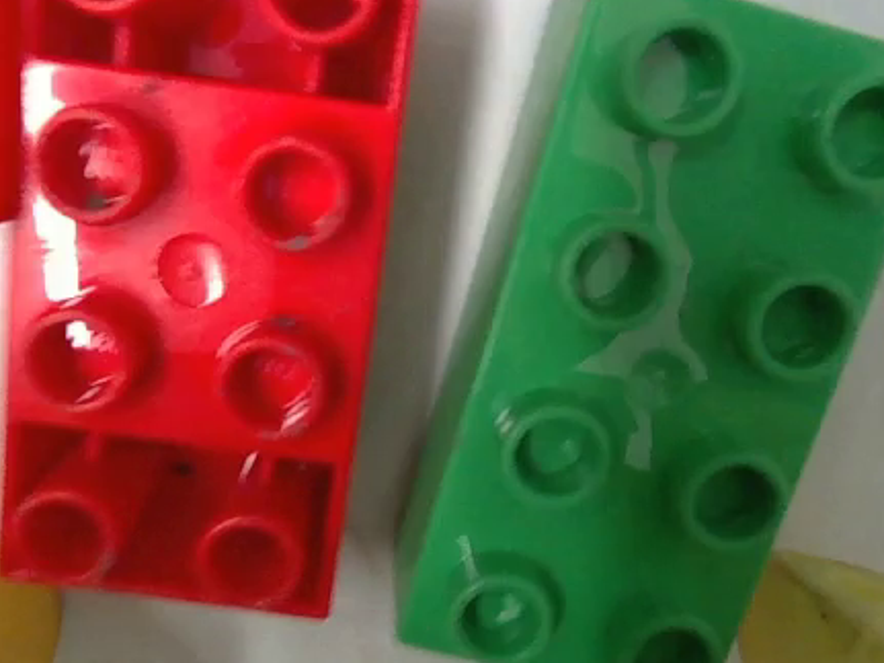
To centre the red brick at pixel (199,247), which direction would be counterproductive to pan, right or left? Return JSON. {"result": "right"}
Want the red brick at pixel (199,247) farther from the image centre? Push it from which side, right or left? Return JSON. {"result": "right"}
